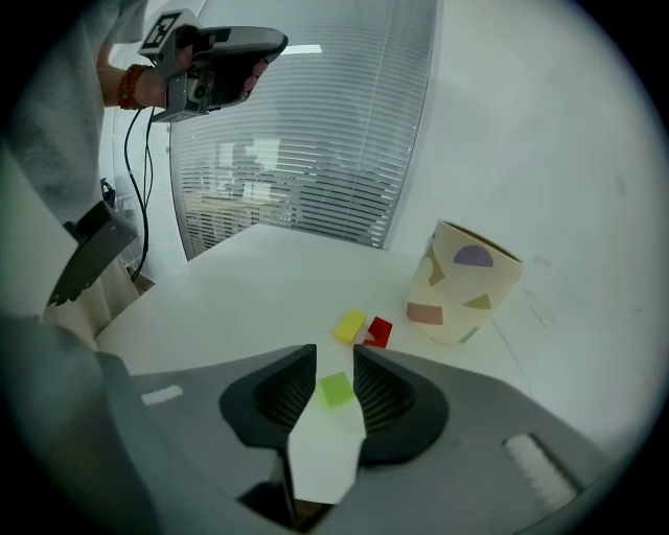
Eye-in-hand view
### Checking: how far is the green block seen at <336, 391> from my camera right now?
14.0 centimetres.

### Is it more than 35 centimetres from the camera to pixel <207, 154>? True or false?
True.

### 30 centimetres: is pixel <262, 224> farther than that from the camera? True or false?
True.

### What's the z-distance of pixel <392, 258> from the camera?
52.1 centimetres.

